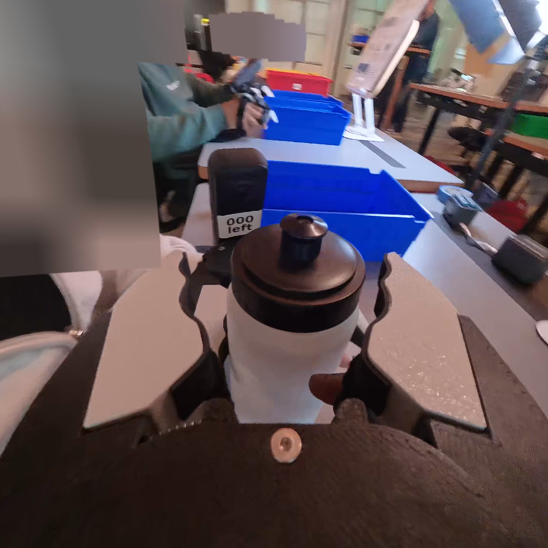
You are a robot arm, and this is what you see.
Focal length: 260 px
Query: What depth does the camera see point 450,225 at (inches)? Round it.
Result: 24 inches
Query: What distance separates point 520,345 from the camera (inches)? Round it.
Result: 14 inches
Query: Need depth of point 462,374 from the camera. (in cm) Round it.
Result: 7 centimetres
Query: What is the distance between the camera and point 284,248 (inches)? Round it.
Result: 5 inches
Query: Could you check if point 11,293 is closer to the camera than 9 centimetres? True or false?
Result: false
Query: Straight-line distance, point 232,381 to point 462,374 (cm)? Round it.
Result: 13 centimetres
